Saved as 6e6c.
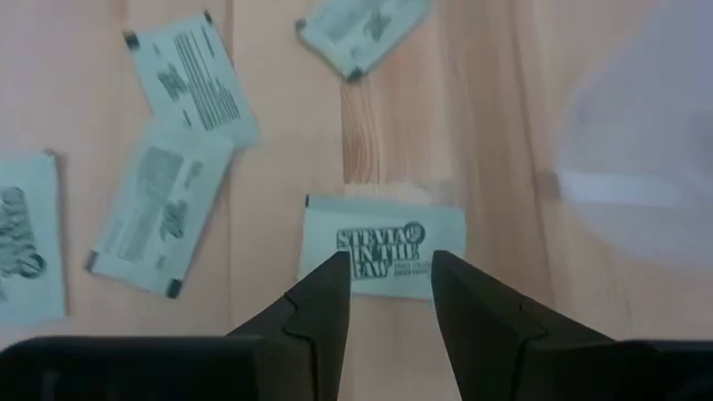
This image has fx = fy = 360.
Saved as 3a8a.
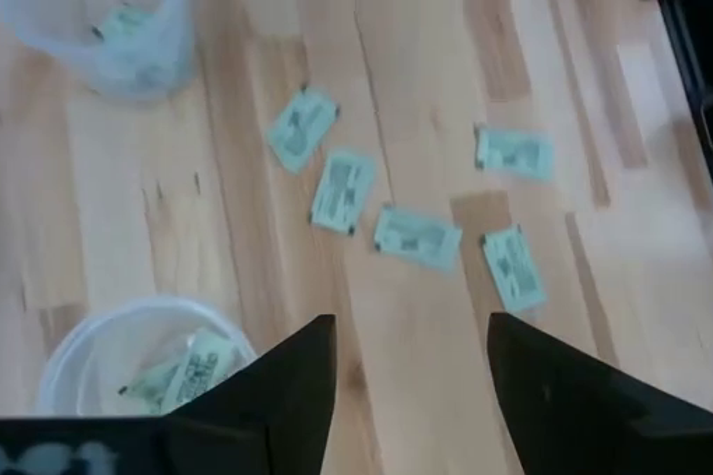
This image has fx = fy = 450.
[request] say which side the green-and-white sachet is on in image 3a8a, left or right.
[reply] right
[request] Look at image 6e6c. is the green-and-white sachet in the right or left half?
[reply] left
